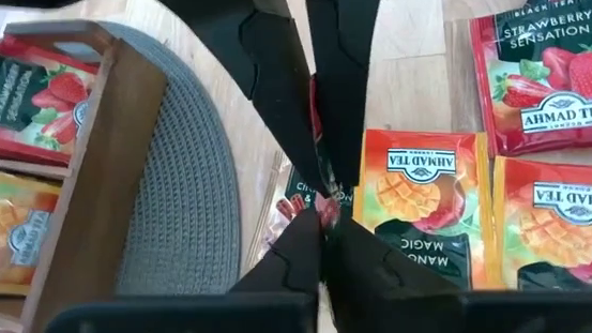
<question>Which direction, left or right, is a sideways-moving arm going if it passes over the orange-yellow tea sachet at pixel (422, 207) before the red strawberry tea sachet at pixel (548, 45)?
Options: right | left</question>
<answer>right</answer>
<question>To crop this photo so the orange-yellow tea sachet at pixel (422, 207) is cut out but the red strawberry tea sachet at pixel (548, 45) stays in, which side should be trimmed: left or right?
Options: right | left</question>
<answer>left</answer>
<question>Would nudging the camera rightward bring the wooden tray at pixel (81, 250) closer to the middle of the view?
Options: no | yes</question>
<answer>no</answer>
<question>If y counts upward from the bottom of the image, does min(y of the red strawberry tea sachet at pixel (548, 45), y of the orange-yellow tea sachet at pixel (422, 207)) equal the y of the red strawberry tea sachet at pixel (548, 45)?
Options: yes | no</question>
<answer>no</answer>
